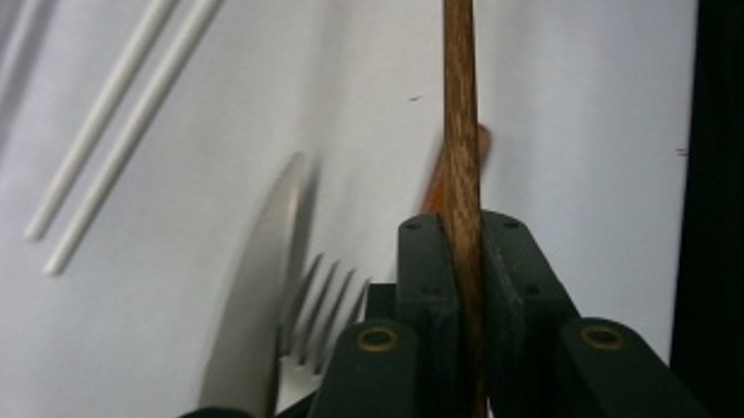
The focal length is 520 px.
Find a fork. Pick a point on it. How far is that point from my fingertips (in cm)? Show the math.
Where the fingertips would meet: pixel (459, 253), depth ≈ 11.4 cm
Fork: pixel (320, 313), depth ≈ 17.2 cm
Forward = object depth - fingertip depth = 17.2 - 11.4 = 5.8 cm
Right of the fingertips ≈ -4.1 cm
Down from the fingertips ≈ 2.4 cm
Straight-line distance = √(forward² + right² + down²) = √(5.8² + (-4.1)² + 2.4²) = 7.5 cm
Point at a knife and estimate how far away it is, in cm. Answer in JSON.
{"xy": [241, 383], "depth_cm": 16.0}
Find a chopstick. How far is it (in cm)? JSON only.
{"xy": [159, 90], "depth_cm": 18.9}
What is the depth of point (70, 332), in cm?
17.1
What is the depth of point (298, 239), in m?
0.177
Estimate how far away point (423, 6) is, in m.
0.198
